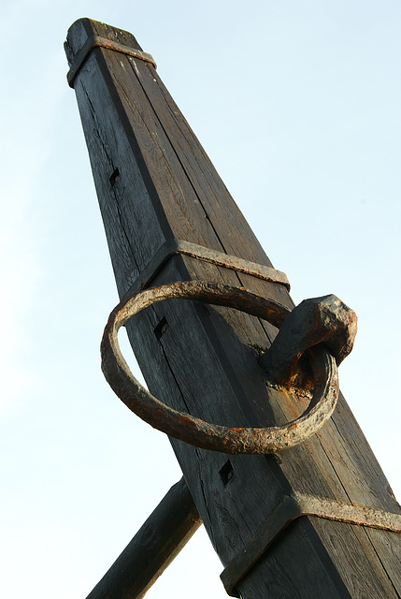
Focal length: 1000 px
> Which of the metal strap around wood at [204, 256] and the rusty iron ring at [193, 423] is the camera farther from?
The metal strap around wood
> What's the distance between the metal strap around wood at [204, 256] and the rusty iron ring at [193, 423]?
62.7 centimetres
